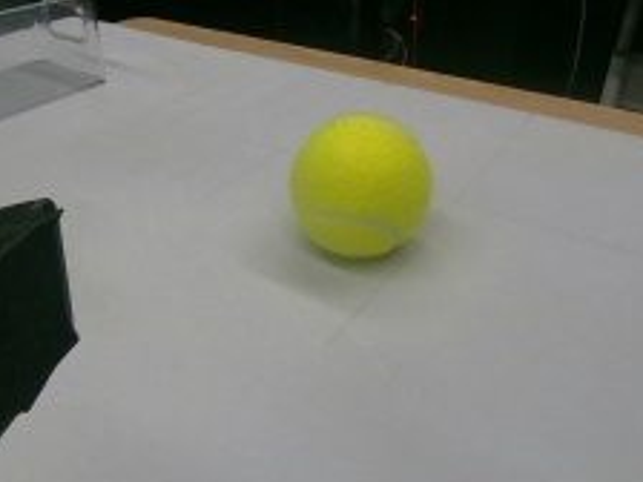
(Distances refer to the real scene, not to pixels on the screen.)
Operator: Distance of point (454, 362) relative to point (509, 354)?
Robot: 2.3 centimeters
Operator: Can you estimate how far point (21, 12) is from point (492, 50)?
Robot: 152.4 centimeters
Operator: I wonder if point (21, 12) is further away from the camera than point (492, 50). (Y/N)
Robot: N
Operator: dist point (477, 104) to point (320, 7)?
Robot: 118.4 centimeters
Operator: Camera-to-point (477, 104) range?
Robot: 46.9 centimeters
